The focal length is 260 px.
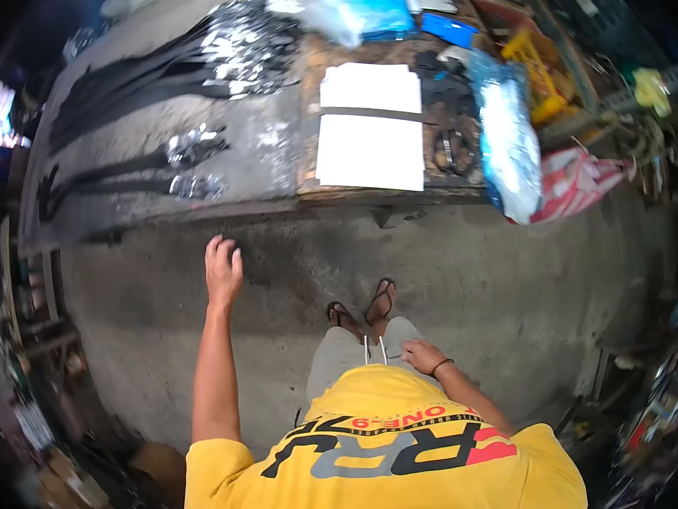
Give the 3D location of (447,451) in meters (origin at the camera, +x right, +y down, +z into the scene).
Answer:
(0.105, 0.189, 0.181)

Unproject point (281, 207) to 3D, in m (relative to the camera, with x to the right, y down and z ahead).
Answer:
(-0.128, -0.105, 0.563)

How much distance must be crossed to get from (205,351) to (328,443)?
28.1 centimetres

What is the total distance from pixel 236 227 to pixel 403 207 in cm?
87.6

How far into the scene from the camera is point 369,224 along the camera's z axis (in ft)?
4.31

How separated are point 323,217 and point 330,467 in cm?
121.8

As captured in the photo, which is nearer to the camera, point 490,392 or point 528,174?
point 528,174

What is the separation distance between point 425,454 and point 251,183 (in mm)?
577

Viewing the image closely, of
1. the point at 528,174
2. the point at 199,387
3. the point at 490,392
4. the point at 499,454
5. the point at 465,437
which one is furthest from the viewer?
the point at 490,392

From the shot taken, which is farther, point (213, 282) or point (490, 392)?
point (490, 392)

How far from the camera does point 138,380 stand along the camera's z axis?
1284 mm

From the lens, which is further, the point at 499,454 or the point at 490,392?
the point at 490,392

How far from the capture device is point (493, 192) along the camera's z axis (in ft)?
1.62

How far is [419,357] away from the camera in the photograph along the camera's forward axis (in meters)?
0.56

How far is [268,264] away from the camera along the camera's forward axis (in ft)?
4.33

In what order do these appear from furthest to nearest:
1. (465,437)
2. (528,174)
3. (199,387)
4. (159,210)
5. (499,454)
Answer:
(159,210) > (528,174) > (199,387) > (465,437) > (499,454)

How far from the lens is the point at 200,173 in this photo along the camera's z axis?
552 millimetres

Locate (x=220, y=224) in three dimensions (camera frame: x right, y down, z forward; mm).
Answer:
(-635, -161, 1287)

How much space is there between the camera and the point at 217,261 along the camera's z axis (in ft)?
1.58

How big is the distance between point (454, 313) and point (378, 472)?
1.29 meters

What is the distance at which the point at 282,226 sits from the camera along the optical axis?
1.29m

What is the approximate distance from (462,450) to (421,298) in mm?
1161

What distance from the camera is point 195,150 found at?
53.3 cm
